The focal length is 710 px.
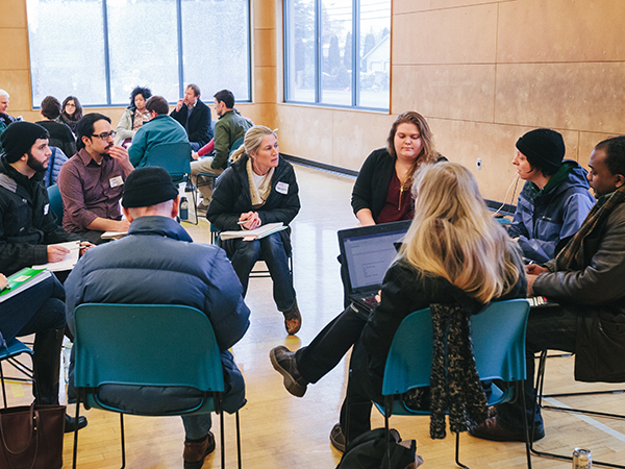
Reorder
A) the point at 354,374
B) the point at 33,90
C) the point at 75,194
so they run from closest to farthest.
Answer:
1. the point at 354,374
2. the point at 75,194
3. the point at 33,90

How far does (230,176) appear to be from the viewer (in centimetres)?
433

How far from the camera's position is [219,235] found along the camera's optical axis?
4311 millimetres

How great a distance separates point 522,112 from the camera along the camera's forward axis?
748 cm

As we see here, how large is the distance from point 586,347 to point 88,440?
207 centimetres

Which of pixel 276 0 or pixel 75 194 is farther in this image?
pixel 276 0

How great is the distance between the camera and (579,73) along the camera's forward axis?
6813 mm

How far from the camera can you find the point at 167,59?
40.1ft

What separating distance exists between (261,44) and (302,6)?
1158 mm

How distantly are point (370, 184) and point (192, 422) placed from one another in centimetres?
184

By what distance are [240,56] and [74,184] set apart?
9.16 meters

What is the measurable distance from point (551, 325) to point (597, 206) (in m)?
0.50

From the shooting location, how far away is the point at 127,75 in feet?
39.2

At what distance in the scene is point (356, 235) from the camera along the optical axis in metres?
3.02

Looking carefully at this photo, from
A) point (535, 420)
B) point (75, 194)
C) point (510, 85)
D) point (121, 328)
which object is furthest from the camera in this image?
point (510, 85)

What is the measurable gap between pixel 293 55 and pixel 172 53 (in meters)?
2.12

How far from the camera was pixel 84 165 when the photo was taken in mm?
4235

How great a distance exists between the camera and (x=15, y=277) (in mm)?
2974

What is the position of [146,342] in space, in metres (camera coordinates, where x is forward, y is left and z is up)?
(2.21, 0.52, -0.34)

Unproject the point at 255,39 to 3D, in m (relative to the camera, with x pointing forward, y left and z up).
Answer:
(12.80, 1.03, 3.53)

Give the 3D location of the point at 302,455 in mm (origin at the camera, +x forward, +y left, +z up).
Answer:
(2899, 42, -902)

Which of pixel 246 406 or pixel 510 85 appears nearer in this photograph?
pixel 246 406

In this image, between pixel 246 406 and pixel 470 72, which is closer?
pixel 246 406
